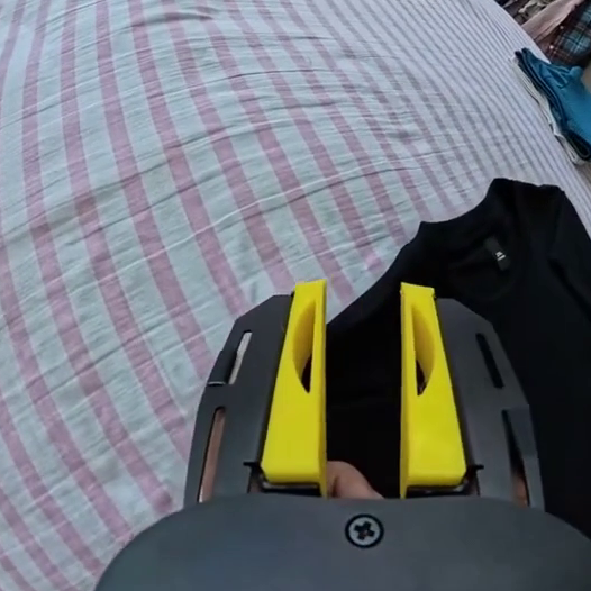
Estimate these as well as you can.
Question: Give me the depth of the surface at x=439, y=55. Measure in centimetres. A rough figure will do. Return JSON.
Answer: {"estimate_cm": 40}

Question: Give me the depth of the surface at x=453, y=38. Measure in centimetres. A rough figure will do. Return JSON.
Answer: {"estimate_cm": 45}

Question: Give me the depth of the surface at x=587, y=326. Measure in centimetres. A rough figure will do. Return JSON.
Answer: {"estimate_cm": 35}

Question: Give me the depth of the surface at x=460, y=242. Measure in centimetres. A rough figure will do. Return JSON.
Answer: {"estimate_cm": 30}

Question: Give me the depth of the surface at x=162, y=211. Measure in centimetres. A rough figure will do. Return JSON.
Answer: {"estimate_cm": 23}

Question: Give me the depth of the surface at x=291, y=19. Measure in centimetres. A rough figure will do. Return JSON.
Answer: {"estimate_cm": 32}

